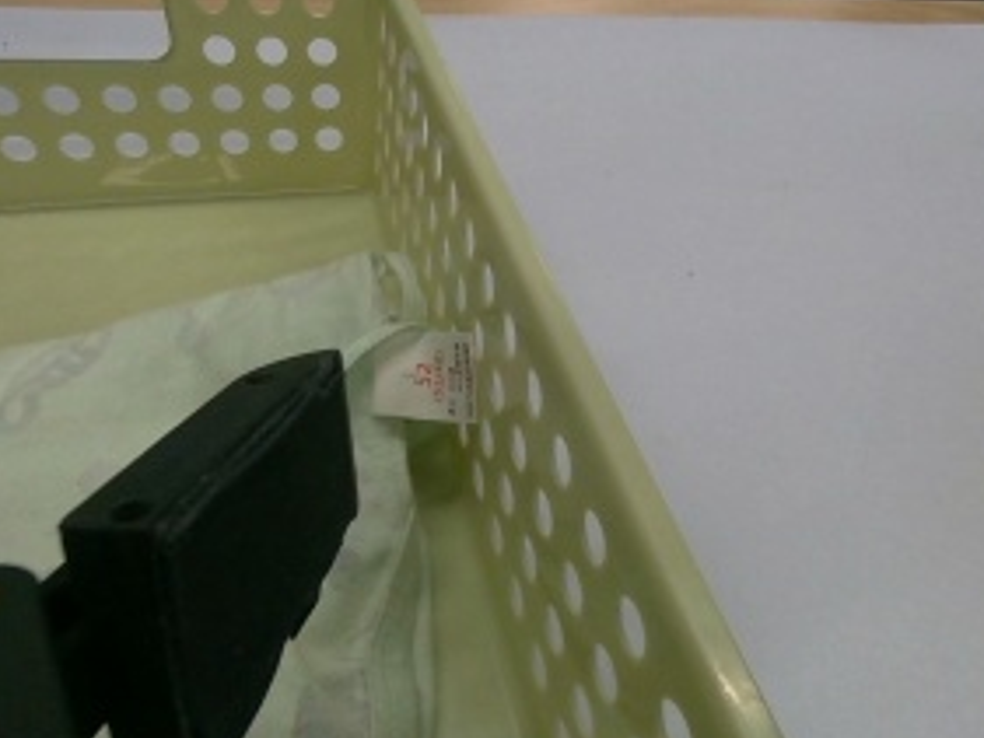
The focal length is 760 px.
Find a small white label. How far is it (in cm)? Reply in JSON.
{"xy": [425, 372], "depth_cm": 17.6}
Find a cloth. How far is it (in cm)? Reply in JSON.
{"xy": [54, 410], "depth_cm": 16.6}
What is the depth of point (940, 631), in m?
0.195
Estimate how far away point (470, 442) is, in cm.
18.1
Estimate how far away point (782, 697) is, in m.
0.175
